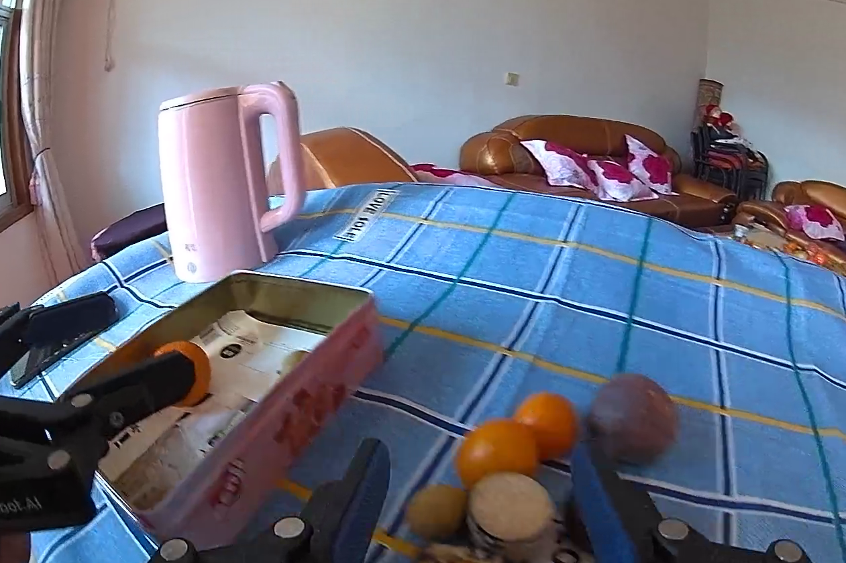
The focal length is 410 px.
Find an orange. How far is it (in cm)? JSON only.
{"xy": [500, 446], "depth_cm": 17.8}
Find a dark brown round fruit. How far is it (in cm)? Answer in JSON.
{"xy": [631, 416], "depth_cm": 18.7}
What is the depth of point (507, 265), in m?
0.378
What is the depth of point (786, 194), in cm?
268.0
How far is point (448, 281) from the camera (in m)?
0.369
